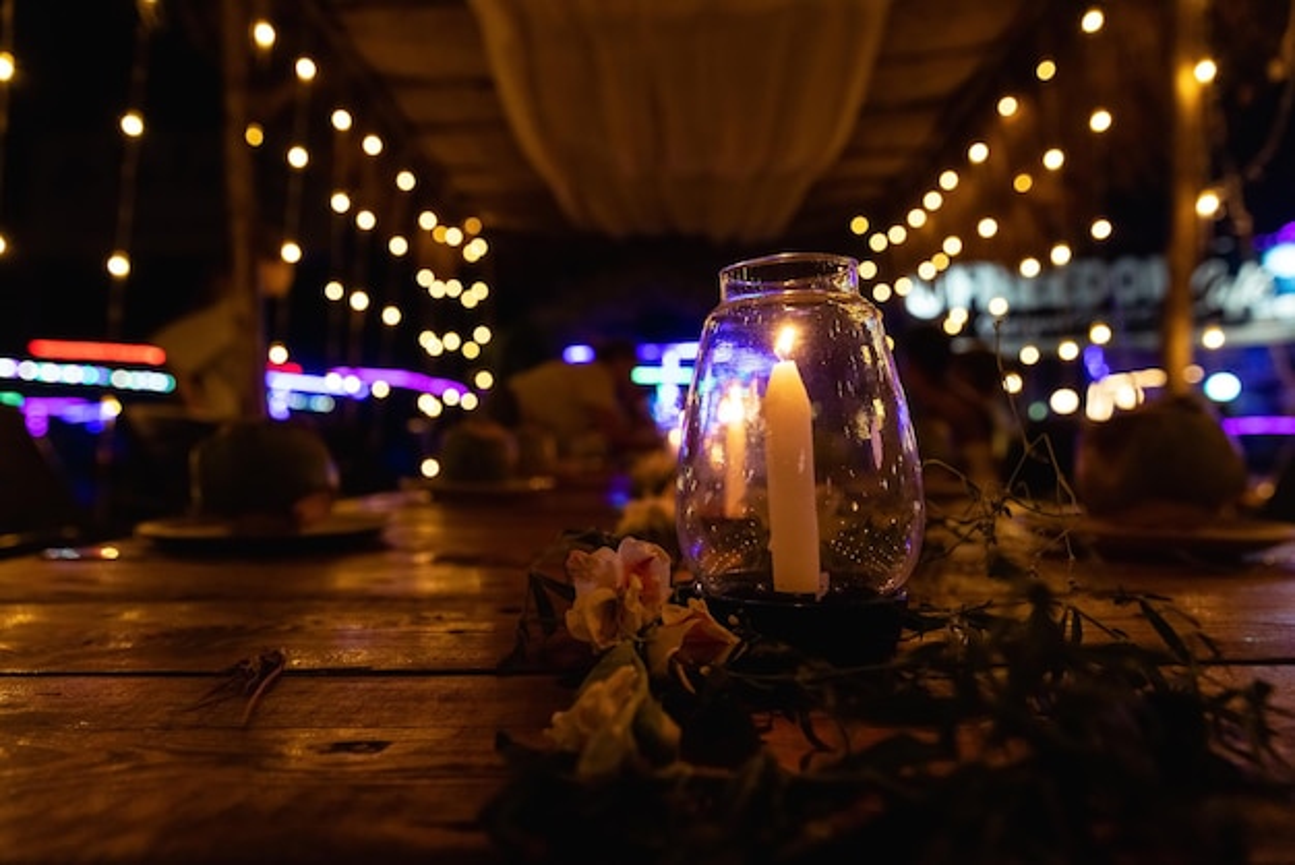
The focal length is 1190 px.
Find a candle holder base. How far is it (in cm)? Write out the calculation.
Pixel: (820, 623)
Edge pixels: (706, 605), (898, 632)
Apparent size = √((898 − 706)² + (632 − 605)²) = 194 px
Real size ≈ 10.5 cm
Depth = focal length × real size ÷ apparent size = 1190 × 10.5 ÷ 194 = 64.4 cm
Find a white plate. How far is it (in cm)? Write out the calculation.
Pixel: (261, 541)
Edge pixels: (137, 534), (381, 532)
Apparent size = √((381 − 137)² + (534 − 532)²) = 244 px
Real size ≈ 27.7 cm
Depth = focal length × real size ÷ apparent size = 1190 × 27.7 ÷ 244 = 135.1 cm
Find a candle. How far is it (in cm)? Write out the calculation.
Pixel: (791, 476)
Edge pixels: (782, 332), (797, 592)
Apparent size = √((797 − 782)² + (592 − 332)²) = 260 px
Real size ≈ 14.7 cm
Depth = focal length × real size ÷ apparent size = 1190 × 14.7 ÷ 260 = 67.3 cm
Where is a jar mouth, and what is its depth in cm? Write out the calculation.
Pixel: (791, 274)
Edge pixels: (720, 278), (857, 270)
Apparent size = √((857 − 720)² + (278 − 270)²) = 137 px
Real size ≈ 8.5 cm
Depth = focal length × real size ÷ apparent size = 1190 × 8.5 ÷ 137 = 73.8 cm
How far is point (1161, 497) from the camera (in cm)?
125.0
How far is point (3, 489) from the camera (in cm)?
176.3
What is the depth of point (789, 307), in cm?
74.3
